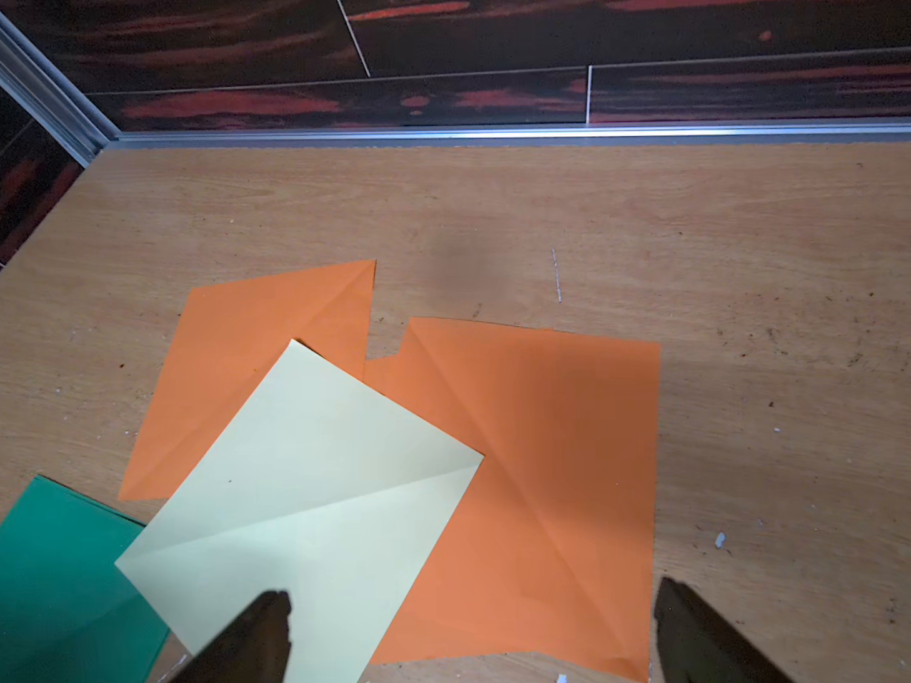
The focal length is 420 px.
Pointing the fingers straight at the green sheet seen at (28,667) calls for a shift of 287 millimetres left and 197 millimetres down.
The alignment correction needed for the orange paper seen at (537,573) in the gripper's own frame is 42 millimetres right and 119 millimetres down.
